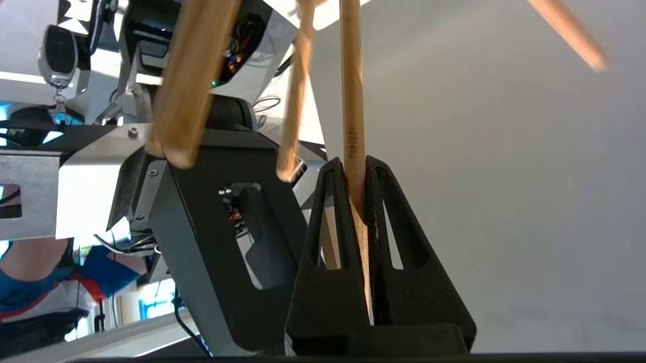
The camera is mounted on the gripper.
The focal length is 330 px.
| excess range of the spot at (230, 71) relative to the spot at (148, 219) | 27 cm |
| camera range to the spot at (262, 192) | 41 cm |
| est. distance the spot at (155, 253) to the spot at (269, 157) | 24 cm |
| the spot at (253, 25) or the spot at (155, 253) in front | The spot at (155, 253) |
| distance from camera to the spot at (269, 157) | 45 cm |
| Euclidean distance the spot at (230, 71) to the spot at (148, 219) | 39 cm |
